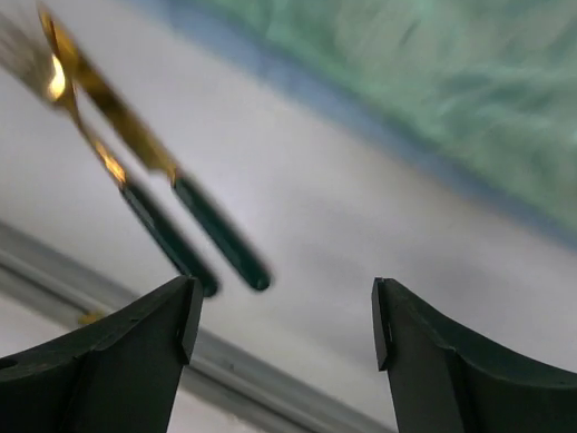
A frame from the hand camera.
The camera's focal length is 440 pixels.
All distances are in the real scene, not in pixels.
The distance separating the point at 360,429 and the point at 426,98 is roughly 21.6 cm.
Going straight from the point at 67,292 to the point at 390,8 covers 26.6 cm.
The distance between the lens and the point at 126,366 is 9.5 cm.
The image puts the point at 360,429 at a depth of 28.9 cm.
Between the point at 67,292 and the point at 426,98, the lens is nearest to the point at 426,98.
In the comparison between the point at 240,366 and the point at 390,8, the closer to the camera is the point at 390,8.
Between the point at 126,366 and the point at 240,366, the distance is 20.9 cm.
